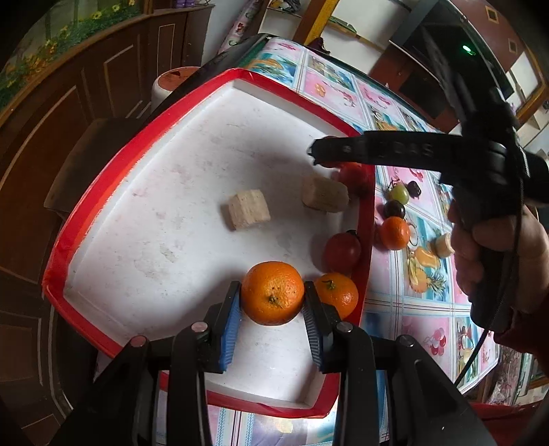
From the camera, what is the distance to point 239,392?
109mm

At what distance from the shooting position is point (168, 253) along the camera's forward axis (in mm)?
129

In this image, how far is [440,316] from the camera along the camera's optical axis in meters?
0.201

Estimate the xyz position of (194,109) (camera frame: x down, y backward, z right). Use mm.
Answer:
(-121, -174, -78)

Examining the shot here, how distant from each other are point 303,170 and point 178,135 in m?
0.126

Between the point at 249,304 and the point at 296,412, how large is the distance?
0.082m

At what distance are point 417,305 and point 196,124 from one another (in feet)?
1.024

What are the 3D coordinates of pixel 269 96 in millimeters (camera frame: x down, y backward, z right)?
(-170, -226, -3)

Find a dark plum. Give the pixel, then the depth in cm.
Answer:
[393,208], 21.4 cm

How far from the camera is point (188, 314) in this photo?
0.119 meters

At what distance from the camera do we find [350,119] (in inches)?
11.90

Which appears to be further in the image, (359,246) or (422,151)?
(359,246)

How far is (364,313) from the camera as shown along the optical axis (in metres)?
0.169

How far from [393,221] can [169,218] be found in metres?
0.205

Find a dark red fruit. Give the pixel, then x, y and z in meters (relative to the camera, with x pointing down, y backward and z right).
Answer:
(342,251), at (0.015, -0.152, 0.053)

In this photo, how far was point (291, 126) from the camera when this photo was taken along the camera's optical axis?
0.745ft

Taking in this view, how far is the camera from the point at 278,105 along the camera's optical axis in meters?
0.233

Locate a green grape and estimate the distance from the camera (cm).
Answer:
(399, 191), 22.8 cm

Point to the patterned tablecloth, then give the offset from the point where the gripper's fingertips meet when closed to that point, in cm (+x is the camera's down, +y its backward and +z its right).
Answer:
(342,86), offset (-35.6, -23.8, 15.5)

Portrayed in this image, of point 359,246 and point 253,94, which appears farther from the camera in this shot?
point 253,94

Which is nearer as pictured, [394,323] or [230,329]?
[230,329]
